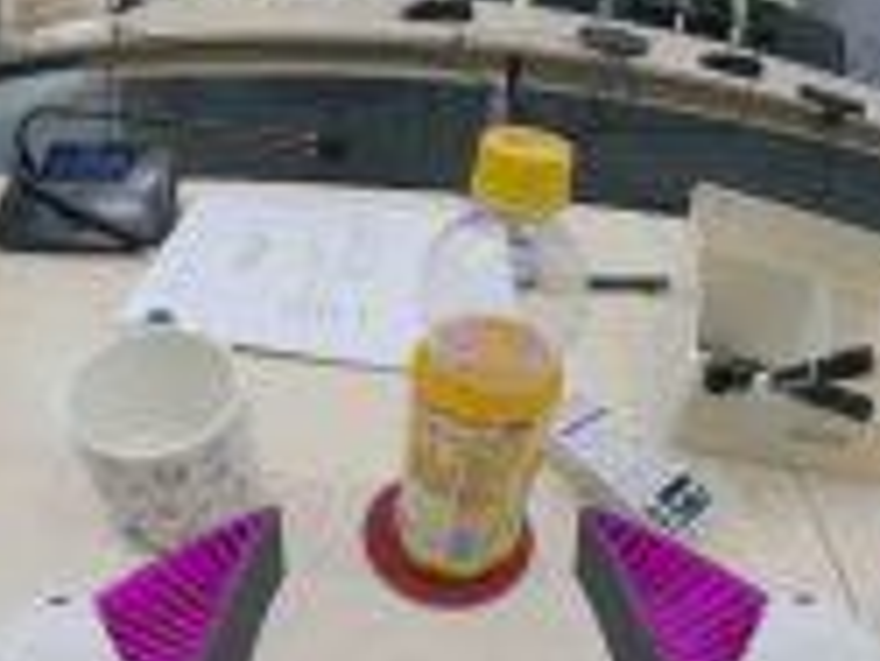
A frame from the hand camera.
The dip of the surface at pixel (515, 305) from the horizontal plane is 71°.
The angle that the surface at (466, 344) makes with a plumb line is 4°.
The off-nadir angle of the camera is 53°.
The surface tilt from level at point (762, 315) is 89°.
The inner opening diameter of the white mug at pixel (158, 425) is 88 mm.
